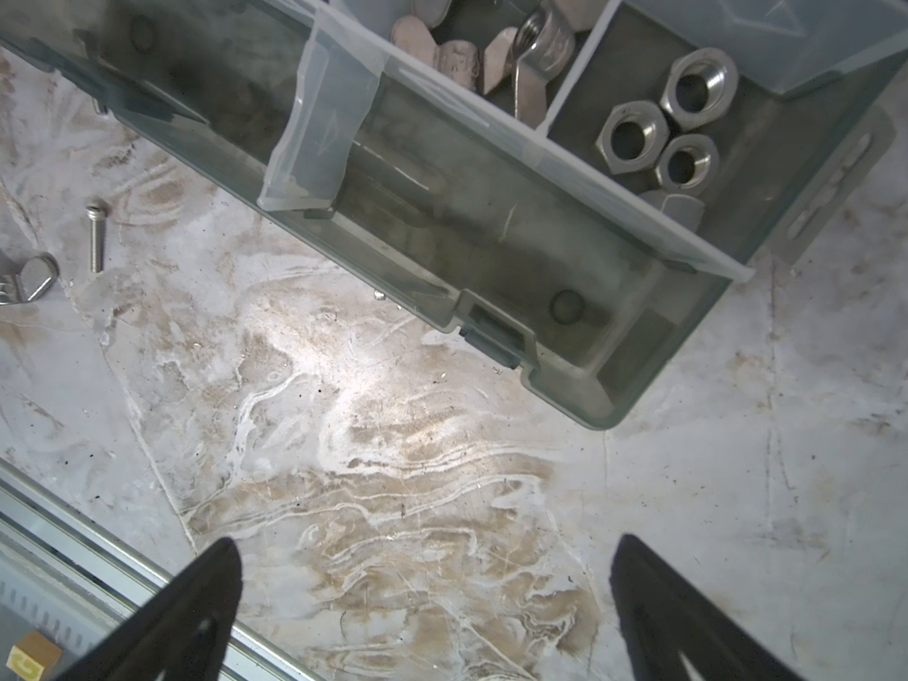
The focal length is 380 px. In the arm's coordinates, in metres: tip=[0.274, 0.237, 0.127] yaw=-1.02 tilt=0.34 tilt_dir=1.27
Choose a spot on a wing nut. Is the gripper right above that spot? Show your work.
Wing nut: pixel (5, 280)
Spot straight below the gripper: (472, 395)
Gap right in the picture: about -0.273 m
Gap up in the picture: about 0.055 m
Picture right, in the arm's axes = (cos(yaw), sin(yaw)) = (cos(-1.02), sin(-1.02)) = (0.523, -0.852)
Picture up, in the arm's axes = (-sin(yaw), cos(yaw)) = (0.852, 0.523)
Move = gap right * picture right + gap up * picture up = -0.273 * (0.523, -0.852) + 0.055 * (0.852, 0.523) = (-0.096, 0.261) m
Goal = tip + move = (0.274, 0.237) + (-0.096, 0.261) = (0.178, 0.498) m
Distance to move = sqrt((-0.096)^2 + 0.261^2) = 0.278 m
Lined up (within 0.02 m)? 0.278 >= 0.02, so no
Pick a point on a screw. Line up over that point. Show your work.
Screw: pixel (96, 236)
Spot straight below the gripper: (472, 395)
Gap right in the picture: about -0.214 m
Gap up in the picture: about 0.078 m
Picture right, in the arm's axes = (cos(yaw), sin(yaw)) = (cos(-1.02), sin(-1.02)) = (0.523, -0.852)
Picture up, in the arm's axes = (-sin(yaw), cos(yaw)) = (0.852, 0.523)
Move = gap right * picture right + gap up * picture up = -0.214 * (0.523, -0.852) + 0.078 * (0.852, 0.523) = (-0.045, 0.223) m
Goal = tip + move = (0.274, 0.237) + (-0.045, 0.223) = (0.229, 0.460) m
Distance to move = sqrt((-0.045)^2 + 0.223^2) = 0.227 m
Already lined up (within 0.02 m)? 0.227 >= 0.02, so no
